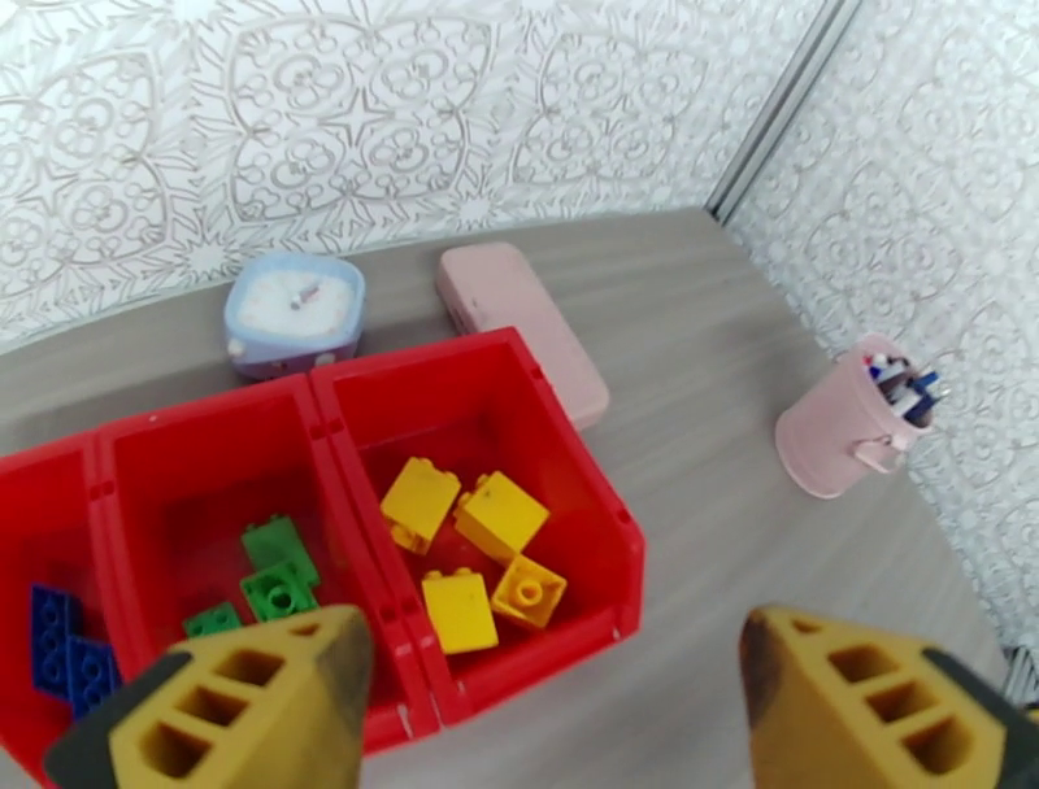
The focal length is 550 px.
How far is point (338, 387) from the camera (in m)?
0.254
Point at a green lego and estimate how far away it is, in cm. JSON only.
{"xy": [275, 596], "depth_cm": 21.9}
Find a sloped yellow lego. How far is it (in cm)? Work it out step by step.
Pixel: (420, 497)
Opposite edges: (389, 489), (444, 519)
Span in pixels = sqrt((444 - 389)^2 + (519 - 489)^2) = 63 px
Real span ≈ 3.3 cm
Depth = focal length * real span / span in pixels = 550 * 3.3 / 63 = 28.8 cm
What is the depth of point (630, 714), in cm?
27.0
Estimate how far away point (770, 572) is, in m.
0.356
